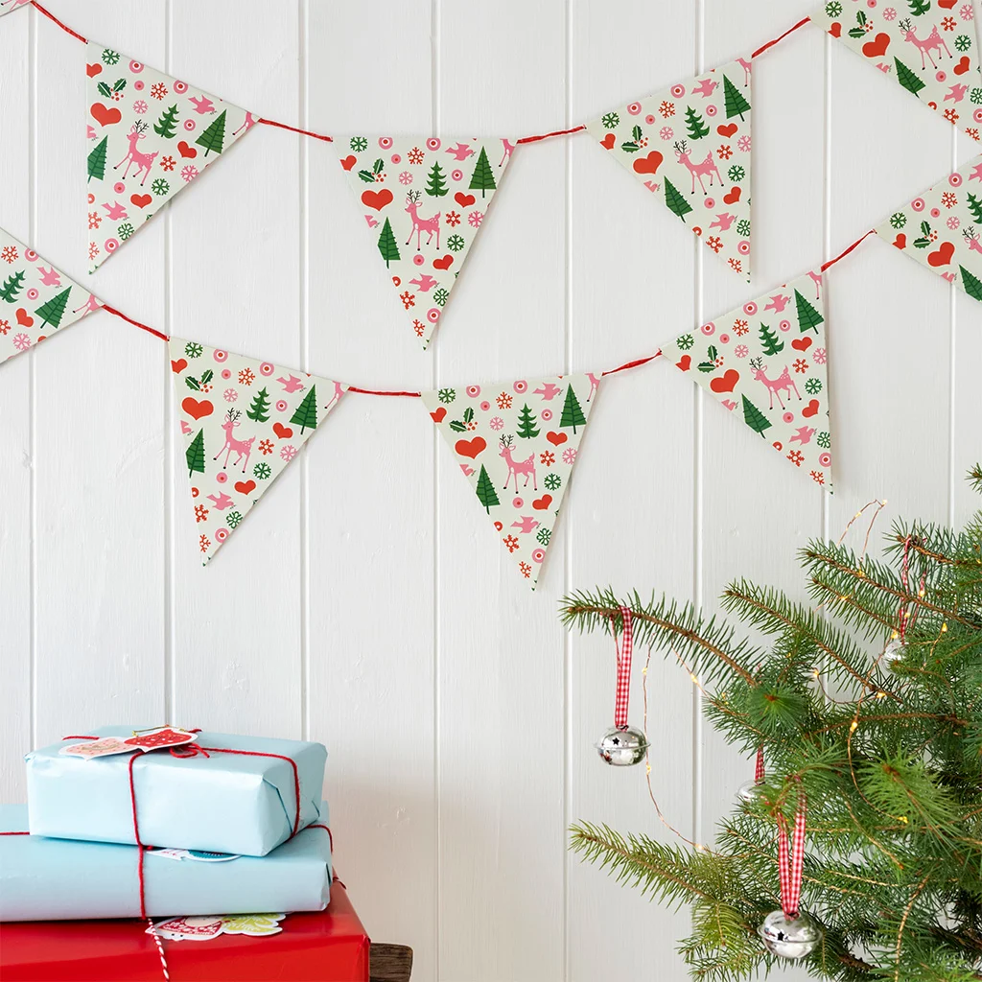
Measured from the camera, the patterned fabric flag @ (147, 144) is 141.9 centimetres away.
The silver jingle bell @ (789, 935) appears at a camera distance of 107.0 centimetres.
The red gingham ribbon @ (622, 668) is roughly 1.0 centimetres across.
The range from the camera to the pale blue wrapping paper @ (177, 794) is 117.4 centimetres.
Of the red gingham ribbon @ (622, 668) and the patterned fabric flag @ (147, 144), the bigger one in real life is the patterned fabric flag.
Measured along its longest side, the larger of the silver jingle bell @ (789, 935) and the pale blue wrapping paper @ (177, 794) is the pale blue wrapping paper.
